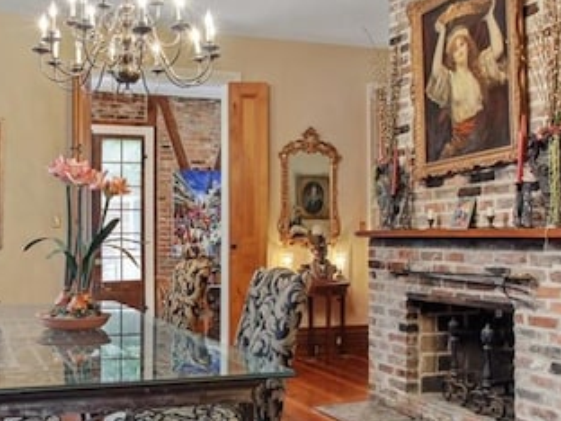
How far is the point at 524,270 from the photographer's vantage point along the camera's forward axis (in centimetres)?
358

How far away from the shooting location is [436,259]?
4157 mm

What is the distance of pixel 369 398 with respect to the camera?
463 cm

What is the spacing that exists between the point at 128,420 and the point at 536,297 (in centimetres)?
207

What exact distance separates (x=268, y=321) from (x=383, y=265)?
205cm

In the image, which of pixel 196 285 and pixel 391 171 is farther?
pixel 391 171

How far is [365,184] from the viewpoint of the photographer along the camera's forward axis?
21.7 ft

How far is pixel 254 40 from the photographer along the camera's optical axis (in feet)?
20.2

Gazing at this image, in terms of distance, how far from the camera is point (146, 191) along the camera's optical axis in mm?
7939

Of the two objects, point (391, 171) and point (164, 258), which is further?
point (164, 258)

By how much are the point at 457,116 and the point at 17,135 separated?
3181 mm

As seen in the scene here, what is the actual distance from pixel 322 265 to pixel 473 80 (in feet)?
8.79

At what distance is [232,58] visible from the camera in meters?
6.08

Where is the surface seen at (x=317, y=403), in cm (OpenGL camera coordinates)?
(24, -128, -455)

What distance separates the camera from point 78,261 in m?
2.68

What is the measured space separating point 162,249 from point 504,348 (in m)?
4.69

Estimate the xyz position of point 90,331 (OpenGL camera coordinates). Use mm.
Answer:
(-773, -497, -2682)

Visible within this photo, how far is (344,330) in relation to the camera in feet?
21.4

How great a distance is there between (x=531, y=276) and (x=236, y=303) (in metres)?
2.86

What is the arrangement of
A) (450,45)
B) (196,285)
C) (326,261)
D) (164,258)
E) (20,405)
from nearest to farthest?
(20,405) → (196,285) → (450,45) → (326,261) → (164,258)

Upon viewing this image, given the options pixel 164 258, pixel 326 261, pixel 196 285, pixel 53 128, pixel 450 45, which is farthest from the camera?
pixel 164 258

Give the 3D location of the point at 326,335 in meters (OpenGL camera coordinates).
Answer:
(0.41, -1.16, -6.39)

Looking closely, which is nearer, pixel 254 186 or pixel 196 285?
pixel 196 285
